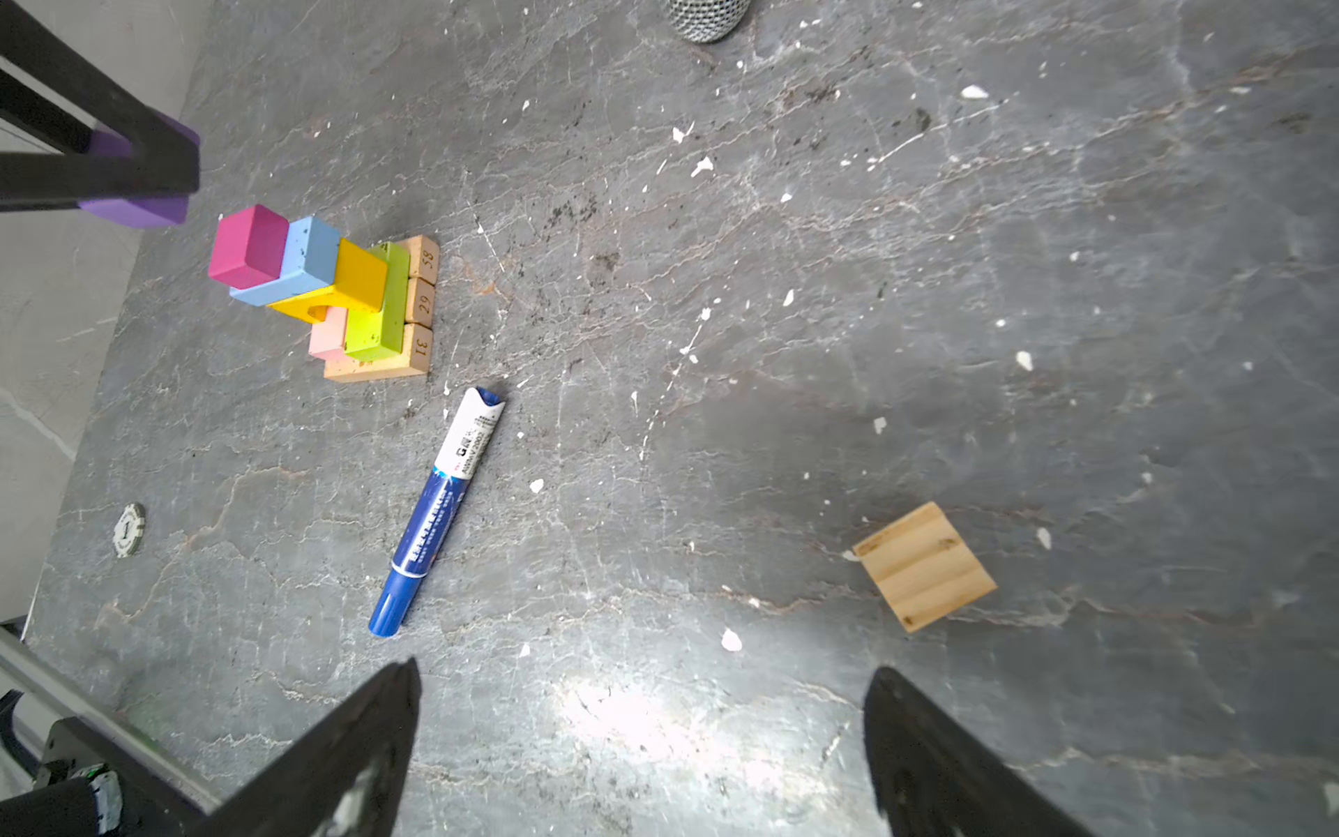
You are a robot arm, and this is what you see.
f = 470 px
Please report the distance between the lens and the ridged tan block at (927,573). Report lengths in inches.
6.0 in
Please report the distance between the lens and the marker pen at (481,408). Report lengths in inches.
9.2 in
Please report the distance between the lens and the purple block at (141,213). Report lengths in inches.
5.8 in
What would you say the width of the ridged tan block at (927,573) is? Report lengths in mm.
30 mm
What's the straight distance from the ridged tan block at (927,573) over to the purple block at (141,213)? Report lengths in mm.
274 mm
